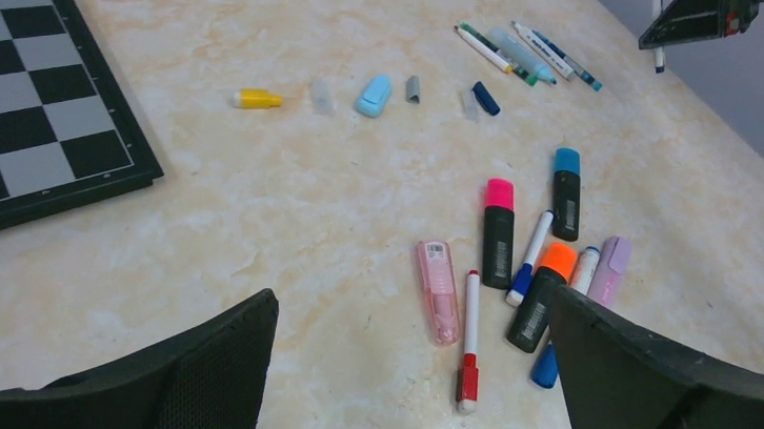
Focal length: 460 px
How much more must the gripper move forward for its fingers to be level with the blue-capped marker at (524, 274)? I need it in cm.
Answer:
around 14 cm
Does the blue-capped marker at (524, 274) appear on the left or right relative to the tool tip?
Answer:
right
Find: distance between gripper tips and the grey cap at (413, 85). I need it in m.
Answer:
around 0.36 m
